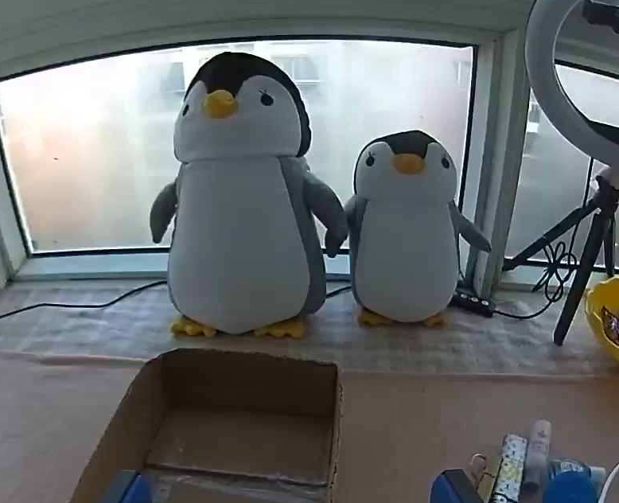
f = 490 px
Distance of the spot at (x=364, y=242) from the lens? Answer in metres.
0.527 metres
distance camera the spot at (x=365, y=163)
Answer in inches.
19.8 inches
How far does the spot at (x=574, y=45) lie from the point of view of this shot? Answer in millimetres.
451 millimetres
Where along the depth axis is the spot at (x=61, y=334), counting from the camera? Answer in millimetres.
541 millimetres
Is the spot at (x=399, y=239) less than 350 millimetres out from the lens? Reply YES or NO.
NO
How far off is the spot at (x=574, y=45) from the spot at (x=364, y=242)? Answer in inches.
13.1 inches
